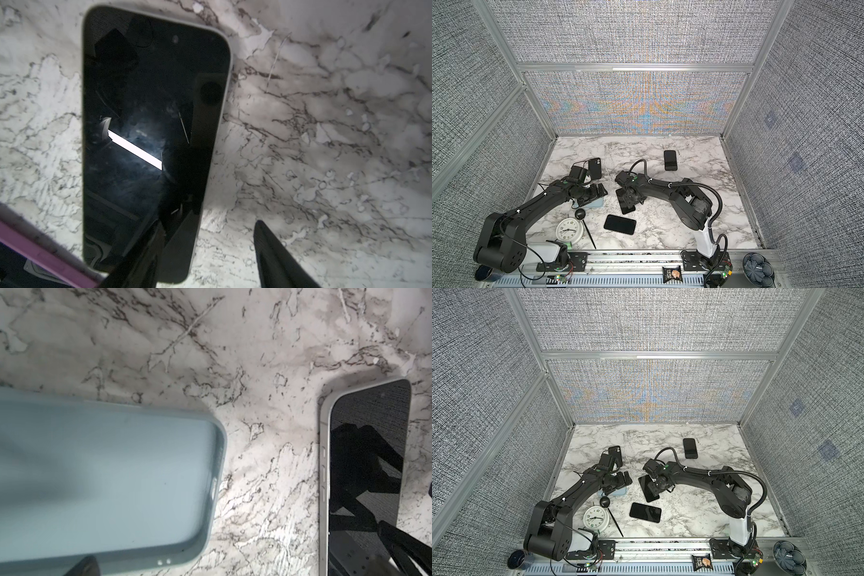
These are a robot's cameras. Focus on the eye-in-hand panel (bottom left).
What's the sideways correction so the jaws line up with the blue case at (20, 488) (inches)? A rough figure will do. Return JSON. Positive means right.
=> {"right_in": -3}
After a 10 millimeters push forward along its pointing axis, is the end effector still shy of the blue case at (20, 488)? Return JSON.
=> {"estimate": true}
